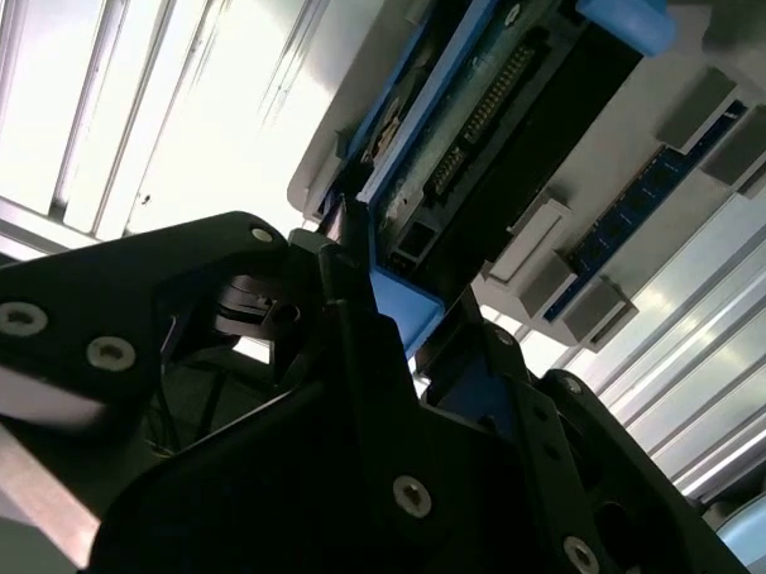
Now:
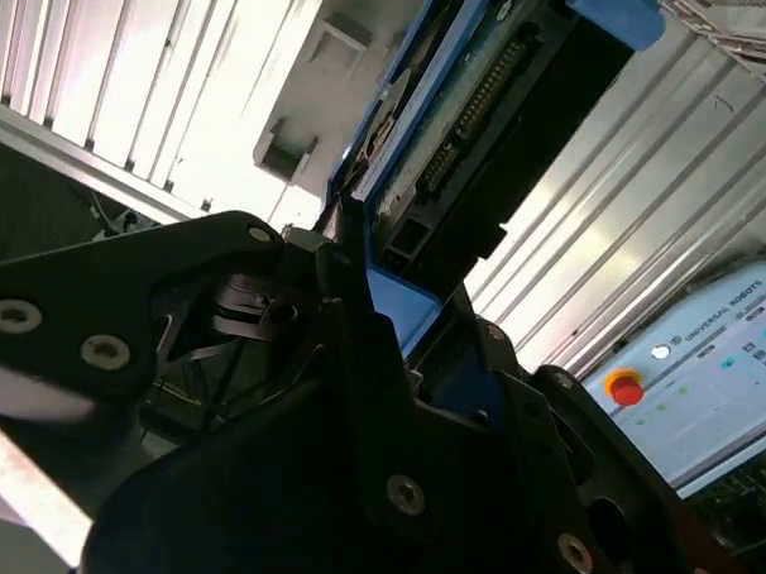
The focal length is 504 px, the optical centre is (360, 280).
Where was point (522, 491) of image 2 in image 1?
on the gripper
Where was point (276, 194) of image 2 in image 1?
hidden
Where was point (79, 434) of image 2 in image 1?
on the gripper
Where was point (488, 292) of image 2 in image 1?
hidden
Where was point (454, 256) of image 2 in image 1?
moved
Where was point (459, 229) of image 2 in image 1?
moved
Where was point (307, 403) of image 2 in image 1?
on the gripper
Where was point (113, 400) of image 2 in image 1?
on the gripper
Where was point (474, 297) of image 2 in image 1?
hidden
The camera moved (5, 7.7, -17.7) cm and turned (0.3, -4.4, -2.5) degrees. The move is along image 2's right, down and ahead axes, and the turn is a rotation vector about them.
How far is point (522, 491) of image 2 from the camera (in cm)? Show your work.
In image 1: it moves with the camera, so can't triangulate
Depth ~ 7.5 cm
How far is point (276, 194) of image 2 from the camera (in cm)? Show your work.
In image 1: hidden, so can't triangulate
Depth ~ 48.1 cm
